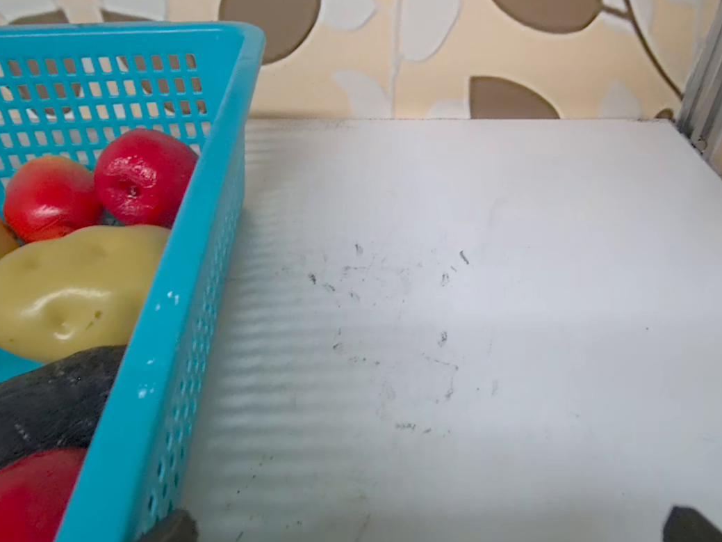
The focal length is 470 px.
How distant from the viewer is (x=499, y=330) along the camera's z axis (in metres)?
0.255

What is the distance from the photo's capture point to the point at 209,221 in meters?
0.169

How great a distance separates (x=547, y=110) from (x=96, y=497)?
0.486 metres

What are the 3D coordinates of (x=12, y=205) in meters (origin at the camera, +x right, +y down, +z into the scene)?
(-0.199, -0.036, 0.308)

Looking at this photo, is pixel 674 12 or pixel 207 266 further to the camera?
pixel 674 12

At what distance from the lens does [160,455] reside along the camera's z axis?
116 mm

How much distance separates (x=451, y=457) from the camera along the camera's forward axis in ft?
0.677

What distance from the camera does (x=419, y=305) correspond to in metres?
0.274

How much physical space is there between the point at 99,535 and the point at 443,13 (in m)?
0.445

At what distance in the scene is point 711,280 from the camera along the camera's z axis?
0.883 ft

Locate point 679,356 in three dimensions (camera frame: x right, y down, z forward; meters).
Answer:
(0.174, 0.044, 0.232)

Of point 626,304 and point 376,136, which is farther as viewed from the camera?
point 376,136

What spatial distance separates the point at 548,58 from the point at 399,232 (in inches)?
10.20

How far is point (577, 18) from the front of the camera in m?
0.414

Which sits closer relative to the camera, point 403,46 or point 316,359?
point 316,359

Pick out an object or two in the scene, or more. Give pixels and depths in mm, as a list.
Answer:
- turquoise basket [37,36]: 325 mm

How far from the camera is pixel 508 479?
19.7 cm

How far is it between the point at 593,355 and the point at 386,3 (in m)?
0.346
